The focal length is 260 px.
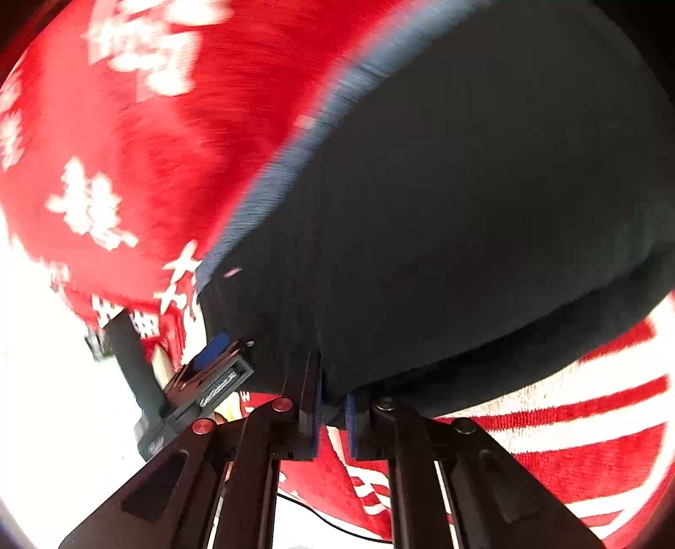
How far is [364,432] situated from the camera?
0.247 feet

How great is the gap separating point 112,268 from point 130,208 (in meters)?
0.261

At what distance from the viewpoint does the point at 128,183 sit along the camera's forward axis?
9.22 inches

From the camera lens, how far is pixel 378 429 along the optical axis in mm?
76

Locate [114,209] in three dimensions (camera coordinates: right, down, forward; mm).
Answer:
(-323, -113, 271)

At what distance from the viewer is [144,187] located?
0.247m

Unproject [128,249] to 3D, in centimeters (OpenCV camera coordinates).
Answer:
(-37.9, -6.7, 37.2)

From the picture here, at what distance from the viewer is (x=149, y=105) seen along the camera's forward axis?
15.0cm

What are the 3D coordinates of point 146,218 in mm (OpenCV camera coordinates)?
(-276, -100, 305)

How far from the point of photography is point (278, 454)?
2.54 inches

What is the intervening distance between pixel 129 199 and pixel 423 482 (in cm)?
40.4

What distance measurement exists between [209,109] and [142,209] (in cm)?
20.1

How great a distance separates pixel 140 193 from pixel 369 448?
1.199ft

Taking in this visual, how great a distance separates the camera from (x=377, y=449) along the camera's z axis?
0.069 metres

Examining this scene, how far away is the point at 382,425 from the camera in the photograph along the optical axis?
0.076 metres

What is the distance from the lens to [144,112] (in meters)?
0.156

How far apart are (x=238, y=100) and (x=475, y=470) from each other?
0.274m
